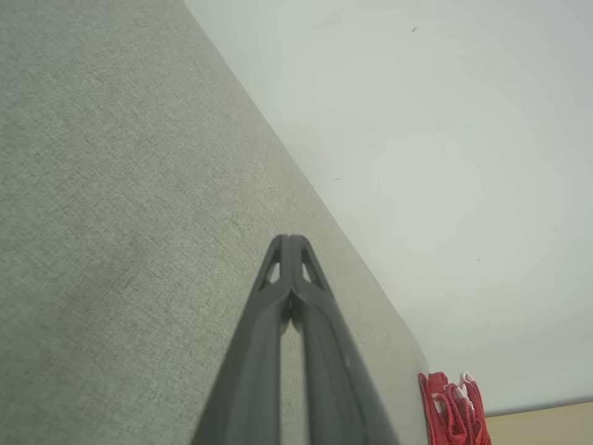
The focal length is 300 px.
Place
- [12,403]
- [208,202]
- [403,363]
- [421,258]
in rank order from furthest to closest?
[421,258] → [403,363] → [208,202] → [12,403]

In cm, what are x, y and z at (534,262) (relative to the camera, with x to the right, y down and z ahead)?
(60.4, 10.2, 77.6)

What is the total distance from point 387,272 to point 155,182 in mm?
739

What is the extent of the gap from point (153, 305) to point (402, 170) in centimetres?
60.7

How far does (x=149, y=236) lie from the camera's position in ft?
0.562

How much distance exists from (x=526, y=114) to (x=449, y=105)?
0.146 metres

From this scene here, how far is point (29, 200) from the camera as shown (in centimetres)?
12.7

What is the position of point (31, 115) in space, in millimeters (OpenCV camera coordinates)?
(-134, -55, 140)

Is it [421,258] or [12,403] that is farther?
[421,258]

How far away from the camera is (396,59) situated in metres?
0.544

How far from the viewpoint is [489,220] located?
717 millimetres

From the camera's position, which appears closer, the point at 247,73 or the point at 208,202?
the point at 208,202

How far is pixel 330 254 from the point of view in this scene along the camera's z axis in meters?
0.405

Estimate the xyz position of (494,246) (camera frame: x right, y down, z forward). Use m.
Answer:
(0.488, 0.059, 0.756)

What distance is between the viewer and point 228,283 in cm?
21.0

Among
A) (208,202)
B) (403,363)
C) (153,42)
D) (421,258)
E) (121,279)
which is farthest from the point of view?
(421,258)

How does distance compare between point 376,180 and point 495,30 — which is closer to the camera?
point 495,30

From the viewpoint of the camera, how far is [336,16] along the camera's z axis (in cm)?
51.3

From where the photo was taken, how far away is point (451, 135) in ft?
2.009

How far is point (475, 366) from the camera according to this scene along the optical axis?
3.411 feet

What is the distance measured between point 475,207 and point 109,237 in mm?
745

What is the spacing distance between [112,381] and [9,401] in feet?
0.129

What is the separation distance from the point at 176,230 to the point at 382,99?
517mm
